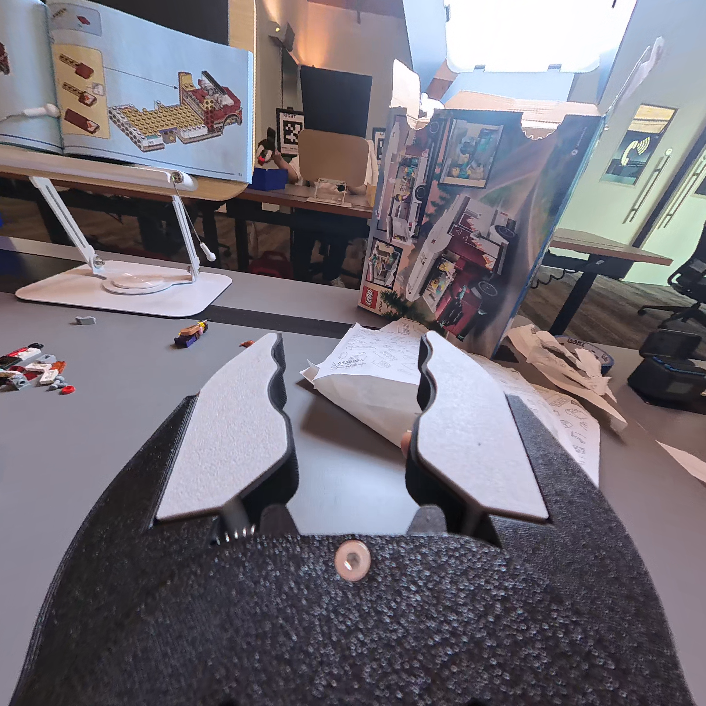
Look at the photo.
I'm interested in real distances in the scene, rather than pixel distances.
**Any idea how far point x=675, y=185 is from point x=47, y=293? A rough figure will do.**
590 centimeters.

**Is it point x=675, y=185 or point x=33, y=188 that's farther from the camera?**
Point x=675, y=185.

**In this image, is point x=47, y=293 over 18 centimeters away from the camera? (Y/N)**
Y.

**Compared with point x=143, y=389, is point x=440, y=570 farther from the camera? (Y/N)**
N.

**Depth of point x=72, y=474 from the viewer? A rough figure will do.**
20 centimeters.

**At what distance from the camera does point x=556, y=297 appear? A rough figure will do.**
323 centimeters.

